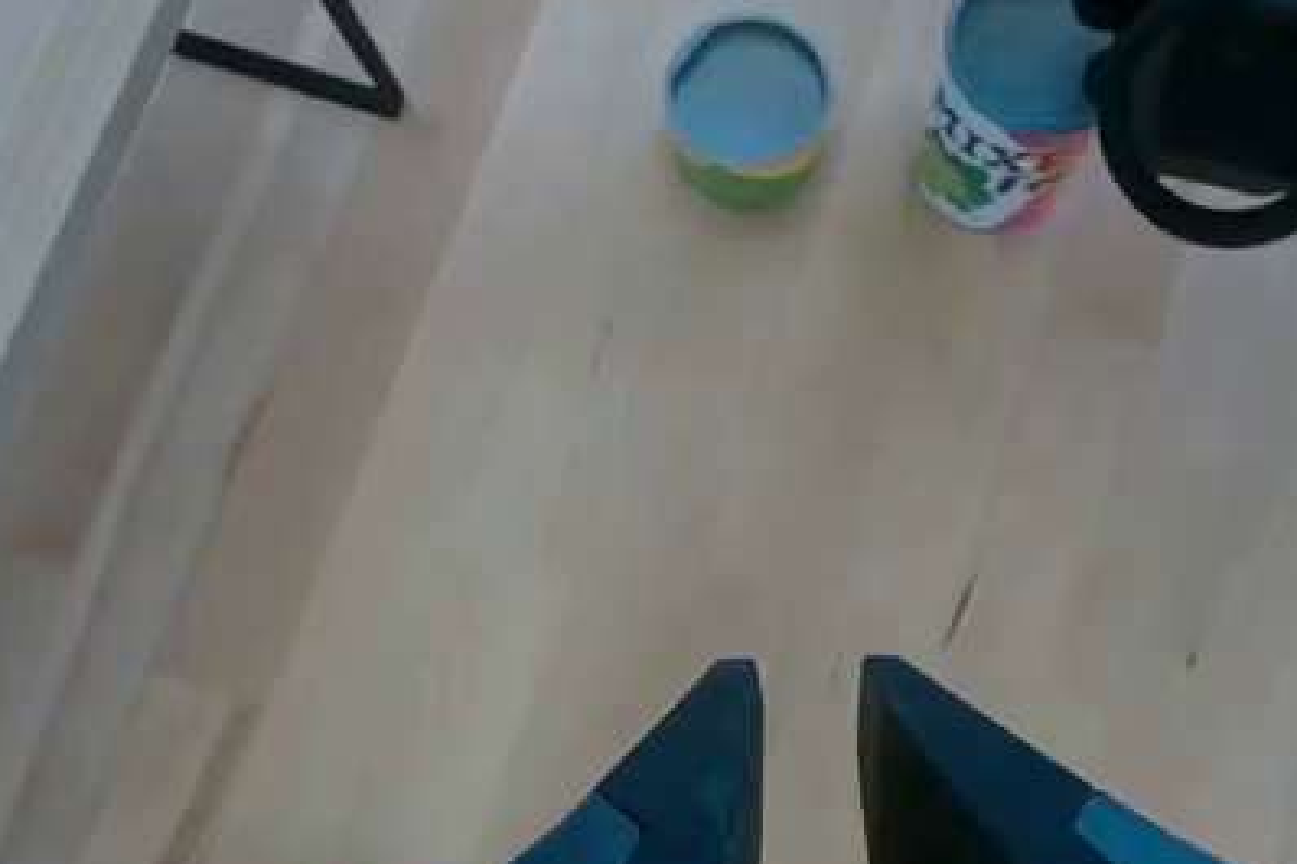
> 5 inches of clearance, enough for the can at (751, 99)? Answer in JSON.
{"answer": true}
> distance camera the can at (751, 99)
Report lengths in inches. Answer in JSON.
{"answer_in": 16}
